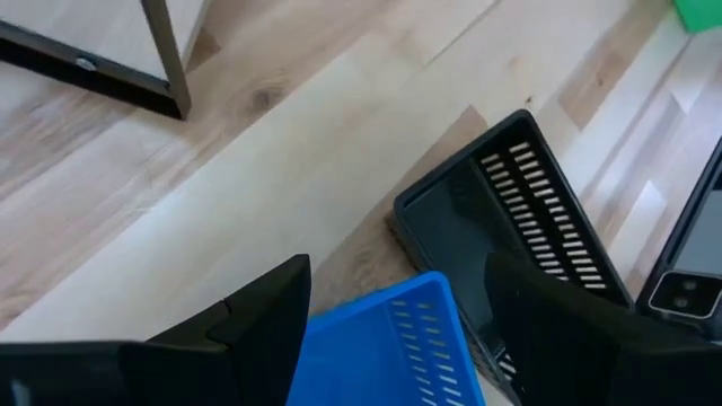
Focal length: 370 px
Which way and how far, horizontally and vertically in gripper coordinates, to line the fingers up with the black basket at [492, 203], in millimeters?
84 to the right / 34 down
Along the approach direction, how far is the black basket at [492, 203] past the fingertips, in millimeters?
158
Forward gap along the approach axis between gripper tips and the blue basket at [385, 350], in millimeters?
87
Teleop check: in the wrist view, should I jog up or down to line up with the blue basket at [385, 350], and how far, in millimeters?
106 down
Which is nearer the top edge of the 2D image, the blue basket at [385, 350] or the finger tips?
the finger tips
